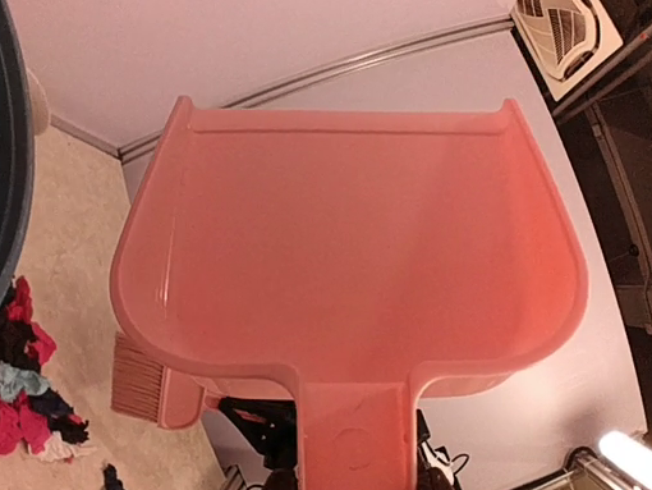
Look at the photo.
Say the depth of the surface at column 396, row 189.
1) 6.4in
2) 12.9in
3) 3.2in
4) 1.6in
1
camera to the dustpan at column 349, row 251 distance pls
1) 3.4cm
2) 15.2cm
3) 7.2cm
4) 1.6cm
2
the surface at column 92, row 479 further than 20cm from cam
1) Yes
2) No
1
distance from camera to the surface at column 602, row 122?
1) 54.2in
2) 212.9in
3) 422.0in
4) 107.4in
4
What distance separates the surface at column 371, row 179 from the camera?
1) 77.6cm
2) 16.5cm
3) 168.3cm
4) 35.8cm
2
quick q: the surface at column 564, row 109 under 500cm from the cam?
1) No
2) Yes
2
